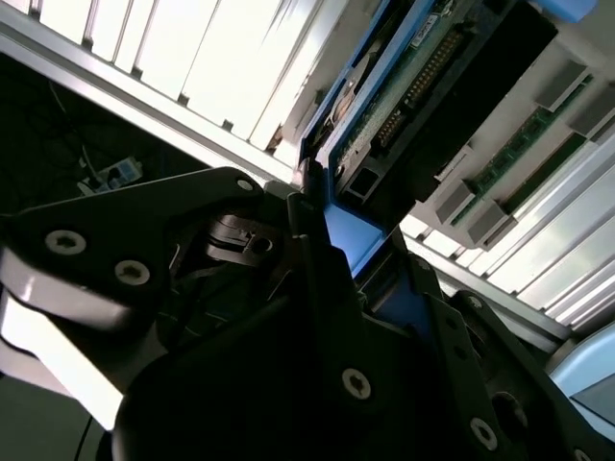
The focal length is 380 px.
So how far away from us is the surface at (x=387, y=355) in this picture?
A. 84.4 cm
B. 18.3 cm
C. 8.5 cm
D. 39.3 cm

C. 8.5 cm

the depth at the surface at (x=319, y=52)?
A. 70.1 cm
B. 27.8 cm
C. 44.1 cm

B. 27.8 cm

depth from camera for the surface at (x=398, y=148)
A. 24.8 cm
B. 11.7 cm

B. 11.7 cm

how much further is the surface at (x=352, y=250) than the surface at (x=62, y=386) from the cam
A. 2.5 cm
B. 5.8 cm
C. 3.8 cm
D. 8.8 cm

B. 5.8 cm

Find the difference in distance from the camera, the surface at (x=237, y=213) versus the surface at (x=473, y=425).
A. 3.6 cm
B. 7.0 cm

A. 3.6 cm

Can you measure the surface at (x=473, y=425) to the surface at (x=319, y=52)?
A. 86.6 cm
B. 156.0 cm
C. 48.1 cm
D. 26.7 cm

D. 26.7 cm

